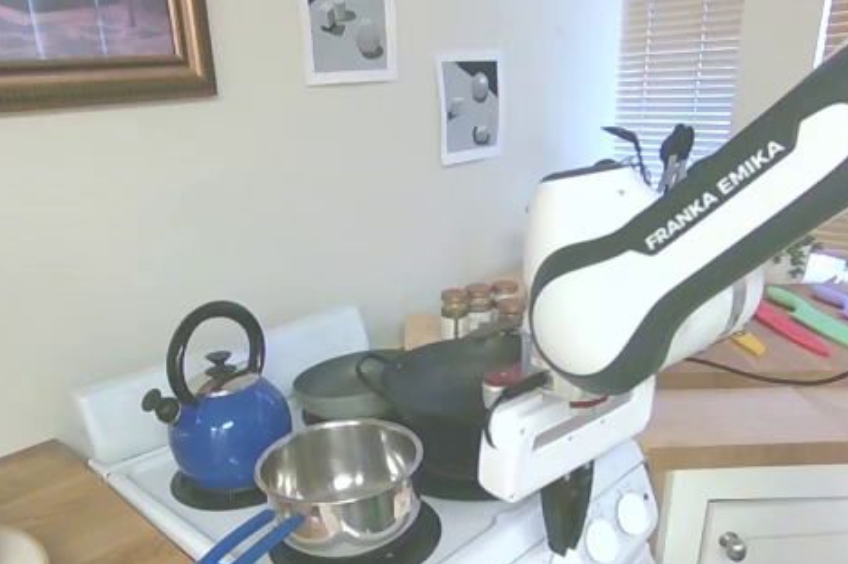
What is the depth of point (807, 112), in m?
0.336
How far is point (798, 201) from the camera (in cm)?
34.5
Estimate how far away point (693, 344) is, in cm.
45.7
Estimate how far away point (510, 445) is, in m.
0.560
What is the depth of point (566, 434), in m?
0.601
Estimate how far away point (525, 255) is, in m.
0.573
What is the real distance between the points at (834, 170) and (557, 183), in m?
0.216
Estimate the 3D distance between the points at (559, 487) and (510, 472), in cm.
8.4
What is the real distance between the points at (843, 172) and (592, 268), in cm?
13.3
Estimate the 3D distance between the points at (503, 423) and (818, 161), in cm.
28.8
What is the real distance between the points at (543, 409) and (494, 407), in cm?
4.4
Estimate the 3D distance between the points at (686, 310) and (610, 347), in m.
0.048
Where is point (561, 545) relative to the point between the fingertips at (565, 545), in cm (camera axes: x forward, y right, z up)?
-1.4, -0.7, 0.3
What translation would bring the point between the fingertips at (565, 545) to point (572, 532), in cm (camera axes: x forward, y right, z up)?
-1.9, 0.2, 1.6
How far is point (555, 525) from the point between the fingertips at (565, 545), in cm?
3.5
